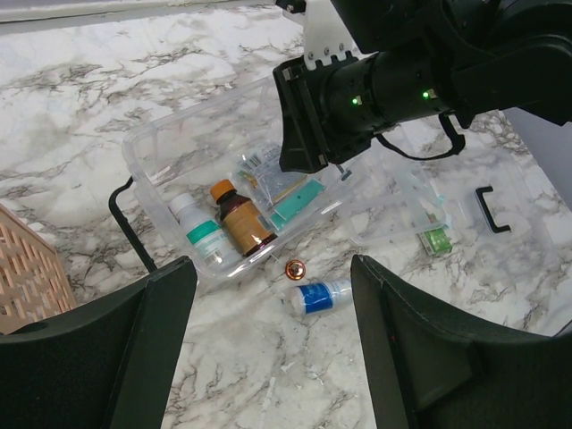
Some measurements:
| point column 441, row 132 depth from viewpoint (metres) | 0.620 |
| dist point column 29, row 82 to point column 199, row 373 (metres) | 0.408 |
| depth reading for point column 199, row 373 (metres) | 0.377 |
| extra camera distance point column 202, row 357 compared to point column 541, row 47 (metres) | 0.213 |
| distance from point column 541, row 47 to point column 170, row 323 (metres) | 0.208 |
| camera depth of point column 170, row 323 (metres) | 0.116 |
| range point column 441, row 132 to point column 264, row 245 (metres) | 0.415 |
